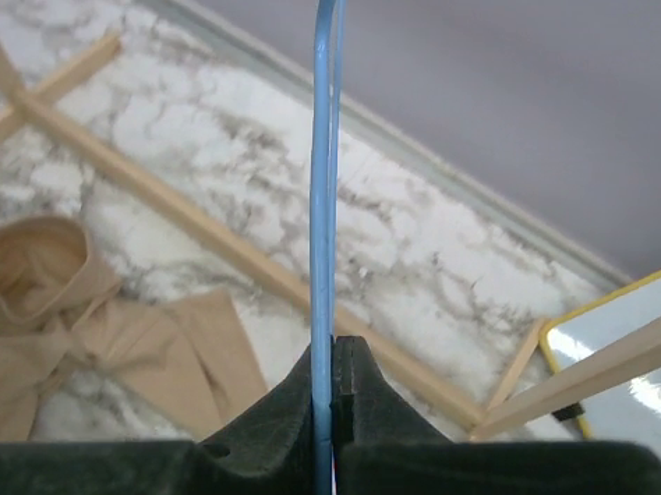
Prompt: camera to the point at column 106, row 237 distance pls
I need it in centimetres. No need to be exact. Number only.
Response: 58

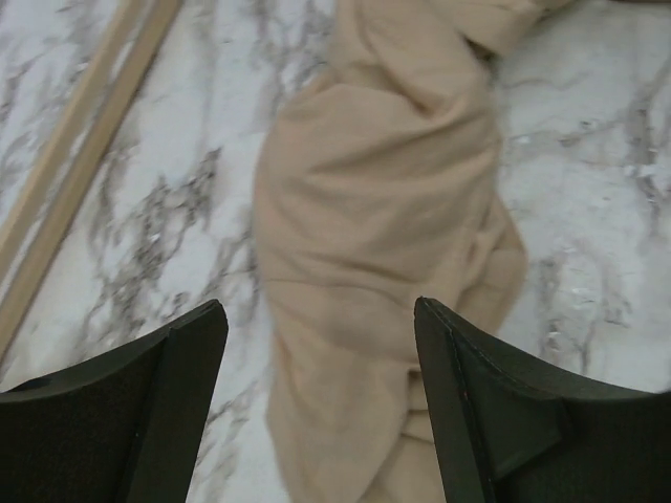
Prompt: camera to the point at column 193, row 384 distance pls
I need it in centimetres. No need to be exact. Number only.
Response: 11

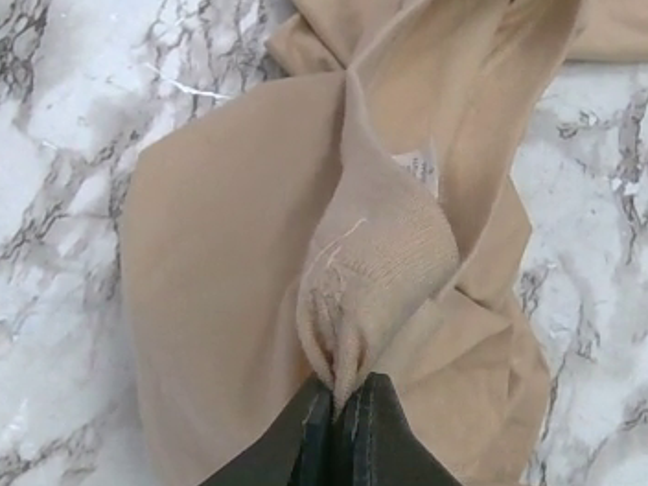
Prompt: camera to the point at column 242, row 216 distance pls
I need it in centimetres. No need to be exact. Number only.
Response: 26

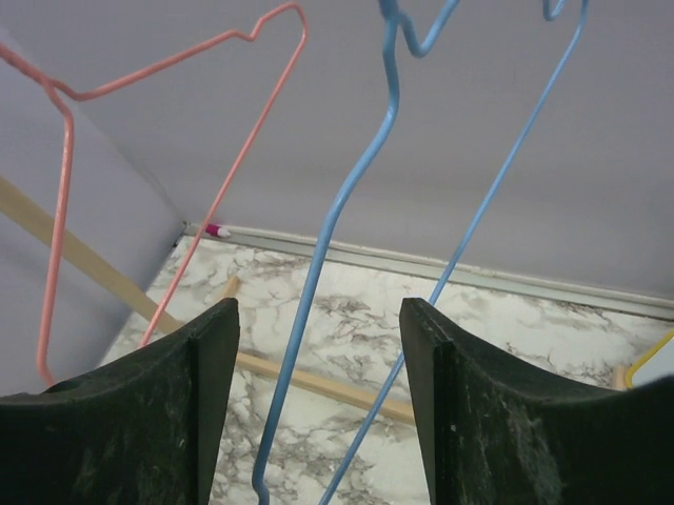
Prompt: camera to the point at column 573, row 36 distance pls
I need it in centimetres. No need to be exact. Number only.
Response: 35

